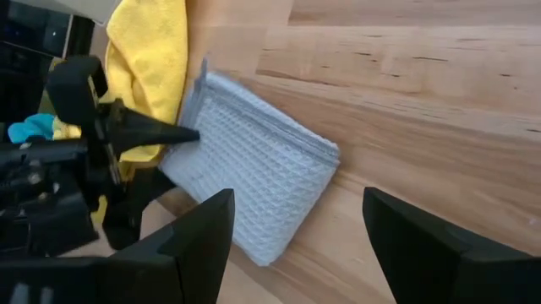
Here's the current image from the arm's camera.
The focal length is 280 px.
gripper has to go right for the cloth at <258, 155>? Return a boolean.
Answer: false
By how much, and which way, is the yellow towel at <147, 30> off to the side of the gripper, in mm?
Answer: left: 163
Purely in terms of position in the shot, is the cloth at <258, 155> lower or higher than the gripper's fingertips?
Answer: higher
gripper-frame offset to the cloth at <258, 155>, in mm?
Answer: left: 25, then down: 31, then forward: 130
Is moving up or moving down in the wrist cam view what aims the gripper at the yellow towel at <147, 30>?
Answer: up
